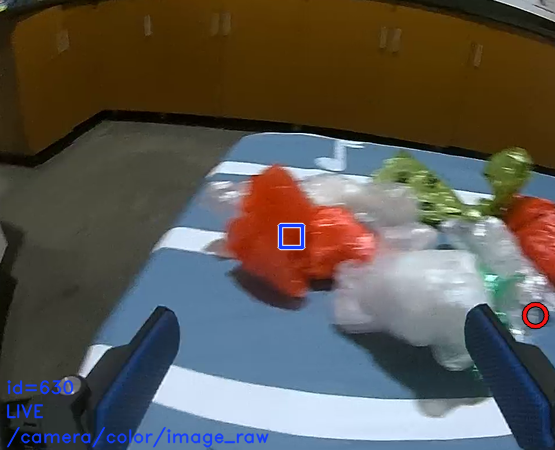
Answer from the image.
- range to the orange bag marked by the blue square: 24.1 cm.
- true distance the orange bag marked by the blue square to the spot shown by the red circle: 21.3 cm.
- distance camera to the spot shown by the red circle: 23.1 cm.
